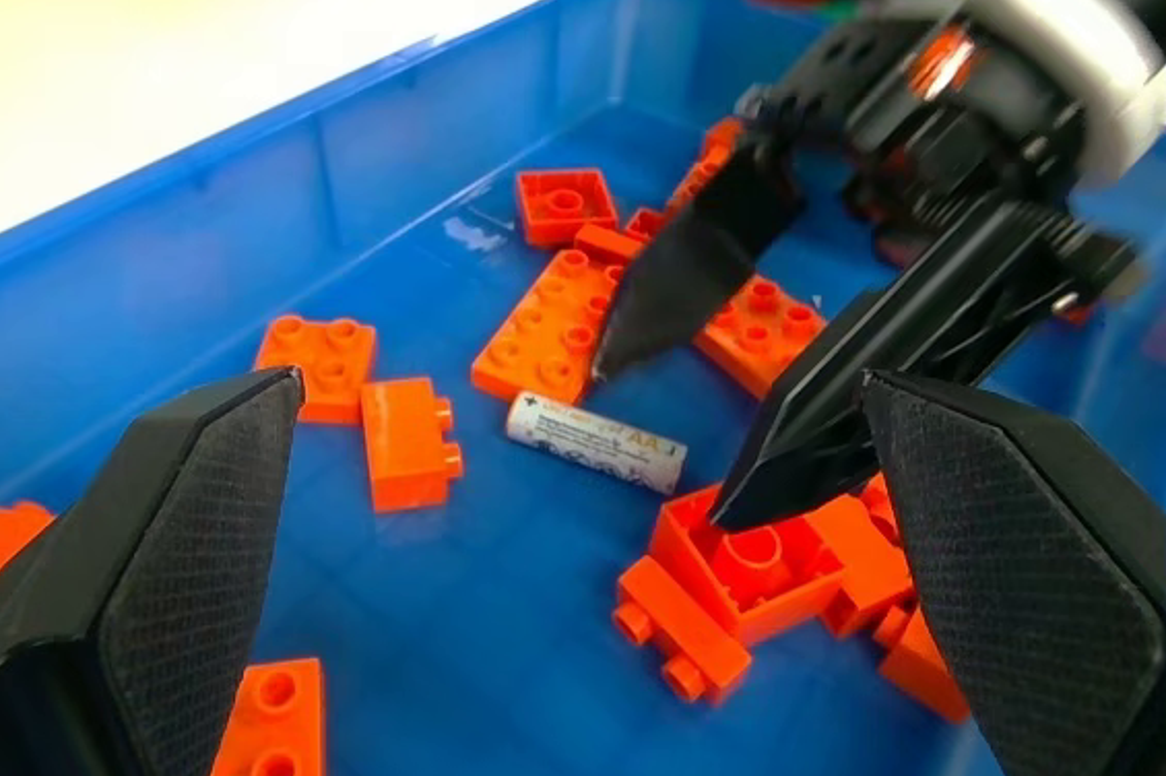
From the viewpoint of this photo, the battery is twenty centimetres away.
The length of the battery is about five centimetres.
